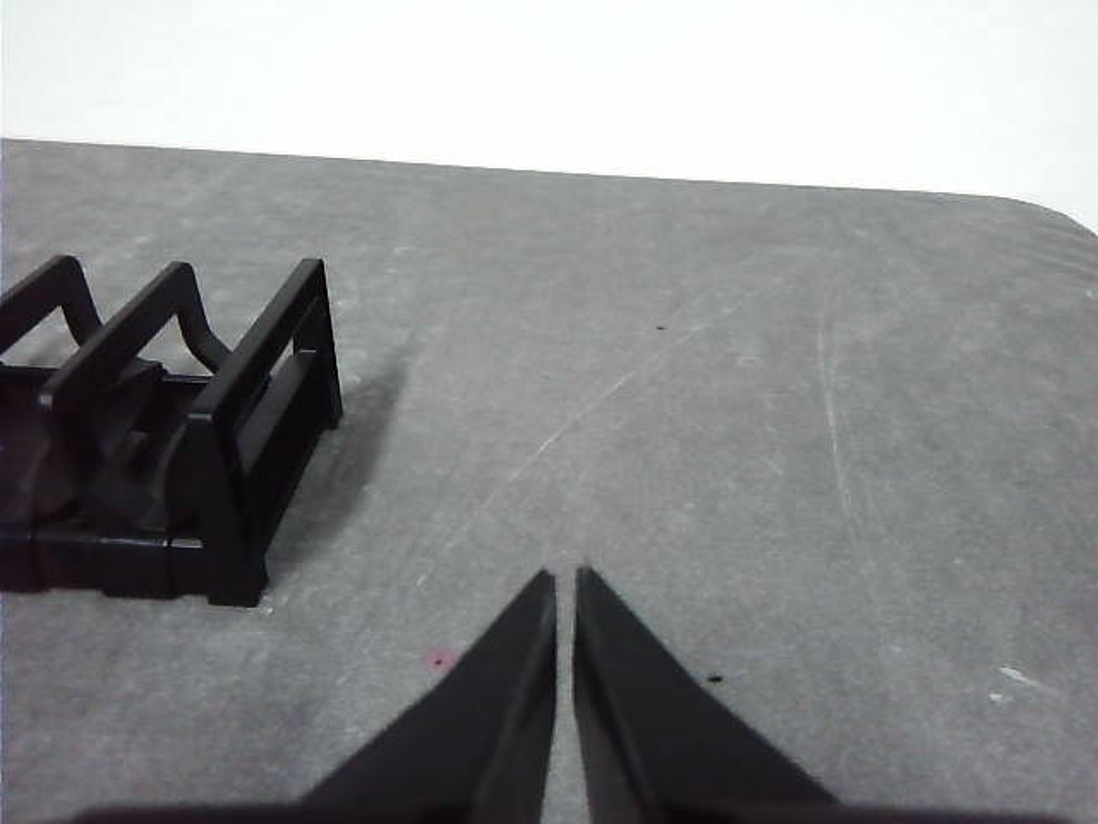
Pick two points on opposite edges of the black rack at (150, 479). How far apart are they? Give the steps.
Physical size ≈ 13.0 cm
Edge pixels: (167, 597), (172, 264)
Size in pixels = √((172 - 167)² + (597 - 264)²) = 333 px
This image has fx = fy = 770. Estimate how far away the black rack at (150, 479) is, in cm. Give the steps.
Distance = focal length · physical size / size in pixels = 770 · 13.0 / 333 = 30.1 cm
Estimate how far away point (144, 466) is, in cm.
30.9
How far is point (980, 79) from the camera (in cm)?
64.0
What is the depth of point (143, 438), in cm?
31.9
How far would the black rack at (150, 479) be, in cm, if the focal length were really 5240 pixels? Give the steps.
Distance = focal length · physical size / size in pixels = 5240 · 13.0 / 333 = 204.6 cm
